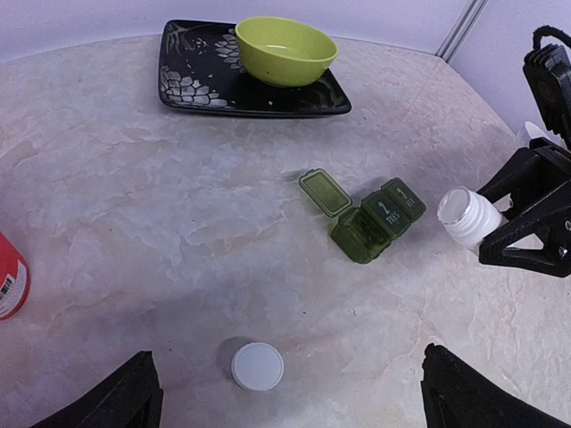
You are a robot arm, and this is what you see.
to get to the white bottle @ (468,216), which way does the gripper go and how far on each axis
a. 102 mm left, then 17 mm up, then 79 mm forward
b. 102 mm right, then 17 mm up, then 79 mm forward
b.
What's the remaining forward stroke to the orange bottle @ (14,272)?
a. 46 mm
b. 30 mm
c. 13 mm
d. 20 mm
a.
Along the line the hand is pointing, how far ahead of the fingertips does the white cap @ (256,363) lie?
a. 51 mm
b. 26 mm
a.
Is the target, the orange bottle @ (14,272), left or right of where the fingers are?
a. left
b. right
a.
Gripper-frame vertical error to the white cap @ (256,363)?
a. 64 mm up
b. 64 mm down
b.
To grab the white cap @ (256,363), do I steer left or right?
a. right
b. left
b.
